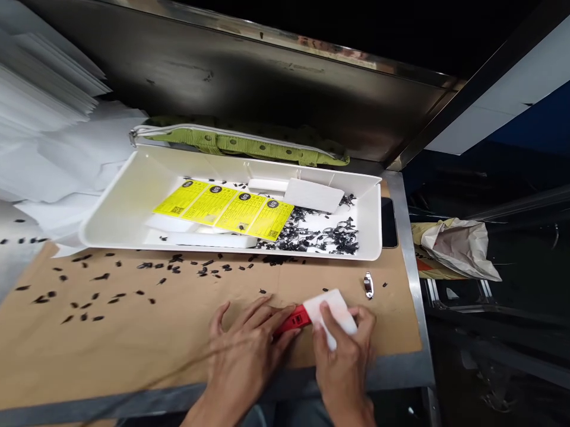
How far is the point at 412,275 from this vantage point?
32.1 centimetres

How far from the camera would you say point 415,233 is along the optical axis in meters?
0.570

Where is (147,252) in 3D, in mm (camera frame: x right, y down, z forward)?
(-203, 80, 376)

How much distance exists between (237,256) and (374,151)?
0.409m

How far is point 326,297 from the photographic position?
0.291 m

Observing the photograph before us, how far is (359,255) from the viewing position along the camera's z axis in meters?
0.332

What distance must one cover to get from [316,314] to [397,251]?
207 mm

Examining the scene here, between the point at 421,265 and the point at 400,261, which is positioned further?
the point at 421,265

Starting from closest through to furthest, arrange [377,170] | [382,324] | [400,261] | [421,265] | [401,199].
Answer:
[382,324]
[400,261]
[401,199]
[377,170]
[421,265]

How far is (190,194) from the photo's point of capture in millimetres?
380

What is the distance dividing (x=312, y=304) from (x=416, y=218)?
1049 mm

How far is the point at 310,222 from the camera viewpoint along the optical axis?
0.371m

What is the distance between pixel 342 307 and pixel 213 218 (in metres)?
0.273

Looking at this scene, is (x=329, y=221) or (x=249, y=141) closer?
(x=249, y=141)

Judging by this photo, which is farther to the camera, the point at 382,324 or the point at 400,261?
the point at 400,261

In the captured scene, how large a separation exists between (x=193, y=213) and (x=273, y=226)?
12.5 cm

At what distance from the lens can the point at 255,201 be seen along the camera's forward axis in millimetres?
363

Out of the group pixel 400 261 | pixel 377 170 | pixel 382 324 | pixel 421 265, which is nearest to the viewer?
pixel 382 324

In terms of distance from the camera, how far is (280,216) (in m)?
0.355

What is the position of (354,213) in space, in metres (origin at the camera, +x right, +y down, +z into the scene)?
(0.141, 0.001, 0.375)

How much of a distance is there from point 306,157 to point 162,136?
0.618ft

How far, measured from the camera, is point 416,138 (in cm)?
33.4

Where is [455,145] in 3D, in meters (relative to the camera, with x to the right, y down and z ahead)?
(0.383, -0.208, 0.352)
